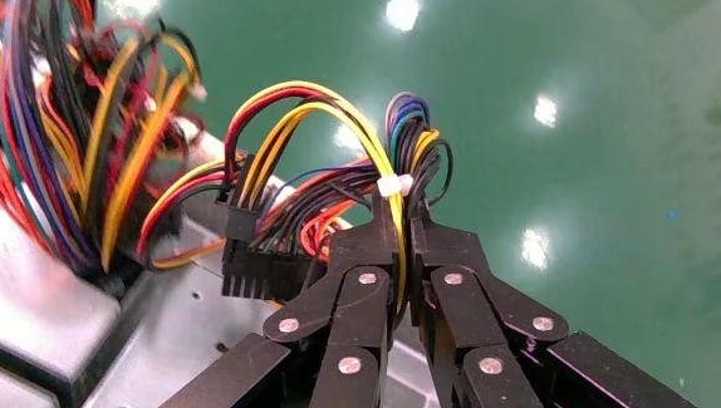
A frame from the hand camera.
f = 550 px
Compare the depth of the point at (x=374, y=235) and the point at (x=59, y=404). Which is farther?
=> the point at (x=59, y=404)
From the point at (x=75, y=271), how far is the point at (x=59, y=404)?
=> approx. 5.4 cm
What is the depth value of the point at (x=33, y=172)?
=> approx. 19.0 cm
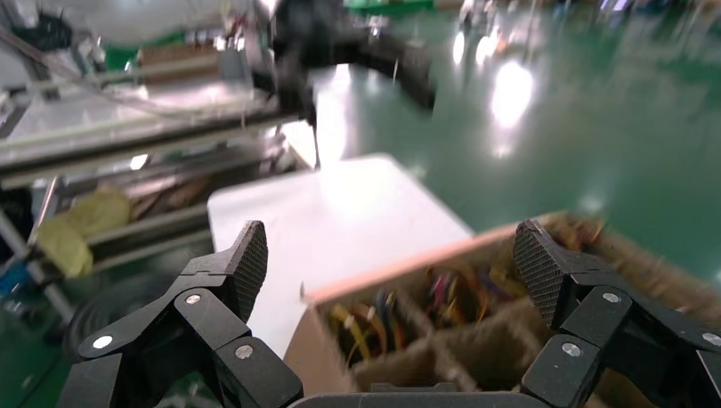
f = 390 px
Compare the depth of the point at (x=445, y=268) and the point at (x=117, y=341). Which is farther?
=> the point at (x=445, y=268)
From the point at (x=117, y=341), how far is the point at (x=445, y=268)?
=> approx. 43.2 cm
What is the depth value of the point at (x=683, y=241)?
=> approx. 188.0 cm
